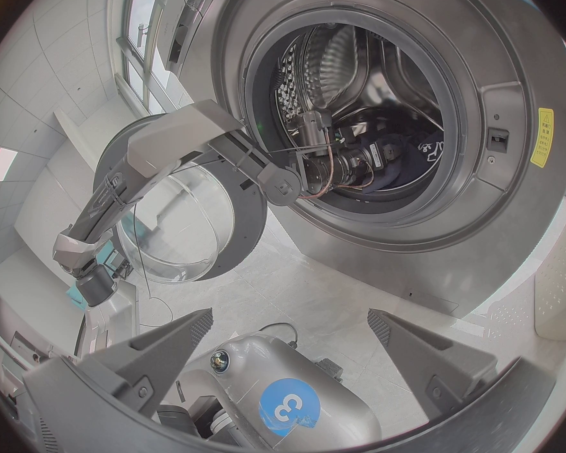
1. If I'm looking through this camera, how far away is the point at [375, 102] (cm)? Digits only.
31.7
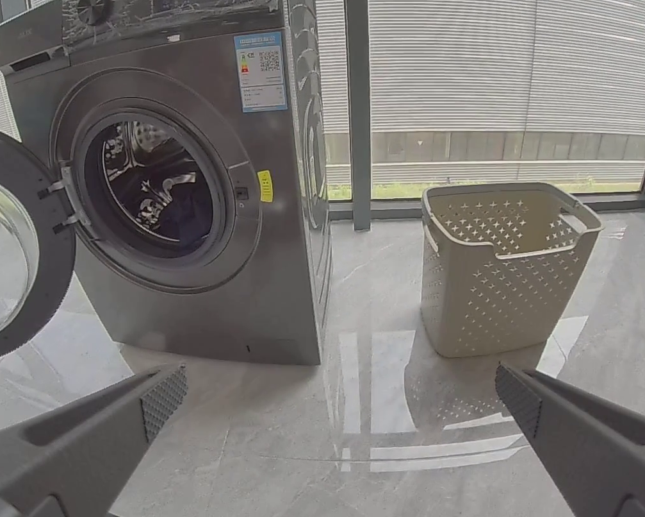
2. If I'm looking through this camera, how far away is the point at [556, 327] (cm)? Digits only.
79.4
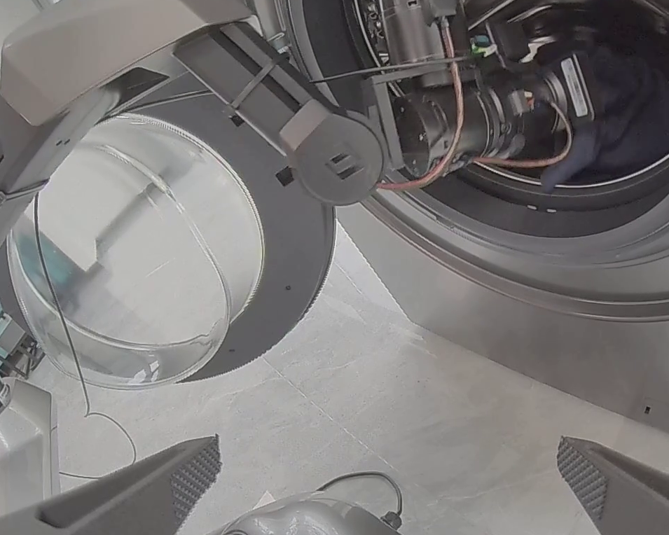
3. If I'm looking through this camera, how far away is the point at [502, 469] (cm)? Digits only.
43.1
